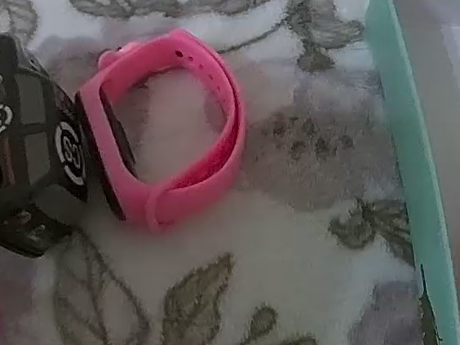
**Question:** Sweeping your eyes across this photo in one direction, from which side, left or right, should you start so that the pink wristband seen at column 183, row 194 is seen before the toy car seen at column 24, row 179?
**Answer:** right

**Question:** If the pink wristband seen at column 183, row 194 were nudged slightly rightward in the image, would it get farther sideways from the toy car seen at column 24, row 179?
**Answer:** yes

